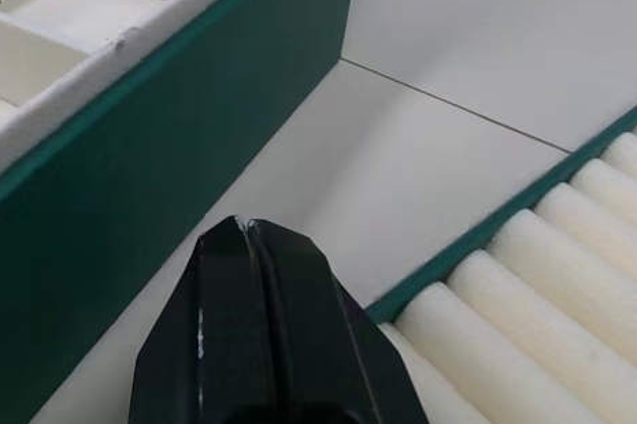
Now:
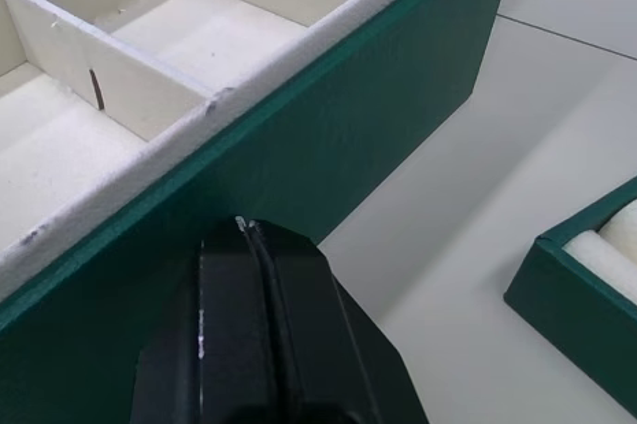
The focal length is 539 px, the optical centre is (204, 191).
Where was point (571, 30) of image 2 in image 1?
[390, 77]
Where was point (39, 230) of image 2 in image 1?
moved
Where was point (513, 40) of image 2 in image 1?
[334, 87]
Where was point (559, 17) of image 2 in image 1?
[380, 63]
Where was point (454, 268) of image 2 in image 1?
hidden
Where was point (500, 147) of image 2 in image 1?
[309, 205]
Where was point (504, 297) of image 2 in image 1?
hidden
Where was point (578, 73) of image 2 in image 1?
[392, 122]
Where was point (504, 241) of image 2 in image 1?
hidden
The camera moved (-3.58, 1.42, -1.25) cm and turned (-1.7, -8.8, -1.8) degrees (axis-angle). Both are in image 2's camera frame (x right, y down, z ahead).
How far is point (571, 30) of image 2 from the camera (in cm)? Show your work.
Same point in image 1: (390, 77)
Lens distortion: too large to triangulate
Estimated depth ≈ 19.0 cm
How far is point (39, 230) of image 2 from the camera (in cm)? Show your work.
Same point in image 1: it moved, so can't triangulate
Estimated depth ≈ 7.3 cm
